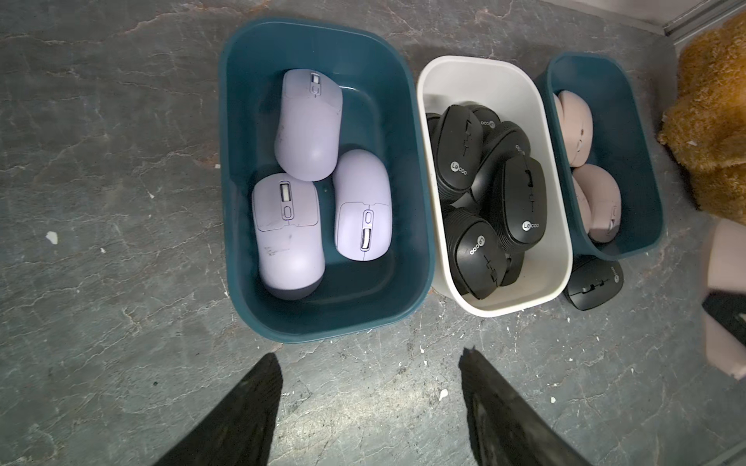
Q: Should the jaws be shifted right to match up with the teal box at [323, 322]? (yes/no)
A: no
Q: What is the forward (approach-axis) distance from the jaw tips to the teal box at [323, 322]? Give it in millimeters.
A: 95 millimeters
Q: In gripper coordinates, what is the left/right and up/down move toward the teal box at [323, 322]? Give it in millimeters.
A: 41 millimeters left, 78 millimeters down
